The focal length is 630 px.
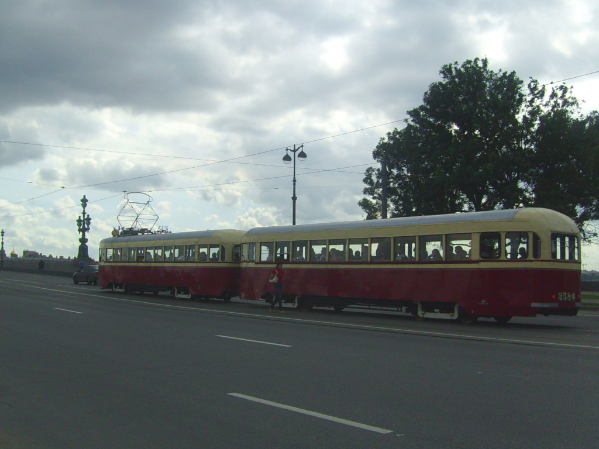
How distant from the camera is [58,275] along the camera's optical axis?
6138 centimetres

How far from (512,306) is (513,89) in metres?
26.5

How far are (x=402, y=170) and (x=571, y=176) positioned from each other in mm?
10395

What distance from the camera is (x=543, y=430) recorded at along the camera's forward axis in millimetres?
5723

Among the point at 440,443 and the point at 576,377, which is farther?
the point at 576,377

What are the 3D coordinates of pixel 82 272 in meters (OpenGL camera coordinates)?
(-16.40, -3.64, -47.38)

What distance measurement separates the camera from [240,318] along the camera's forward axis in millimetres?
18016

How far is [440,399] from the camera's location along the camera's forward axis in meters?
7.03

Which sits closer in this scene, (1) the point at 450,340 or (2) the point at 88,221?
(1) the point at 450,340

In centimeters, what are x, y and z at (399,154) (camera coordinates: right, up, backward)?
(649, 455, -4084)

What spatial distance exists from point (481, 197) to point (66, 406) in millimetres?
34029

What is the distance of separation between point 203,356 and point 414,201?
30.0 metres

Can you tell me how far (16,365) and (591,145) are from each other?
34.4 m

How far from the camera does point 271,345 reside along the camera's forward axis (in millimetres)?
11672

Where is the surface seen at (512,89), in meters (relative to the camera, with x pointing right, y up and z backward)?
(13.20, 8.34, -38.84)

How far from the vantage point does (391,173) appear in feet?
139

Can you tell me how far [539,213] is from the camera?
52.3 feet

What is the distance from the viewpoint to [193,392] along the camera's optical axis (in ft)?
24.5

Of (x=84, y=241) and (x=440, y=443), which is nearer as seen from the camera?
(x=440, y=443)

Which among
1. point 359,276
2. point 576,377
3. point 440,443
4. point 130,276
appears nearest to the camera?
point 440,443

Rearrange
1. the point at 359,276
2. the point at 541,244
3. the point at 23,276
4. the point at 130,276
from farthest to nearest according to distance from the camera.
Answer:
the point at 23,276 > the point at 130,276 > the point at 359,276 > the point at 541,244

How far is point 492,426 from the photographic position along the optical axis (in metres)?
5.88

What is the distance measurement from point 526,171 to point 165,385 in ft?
107
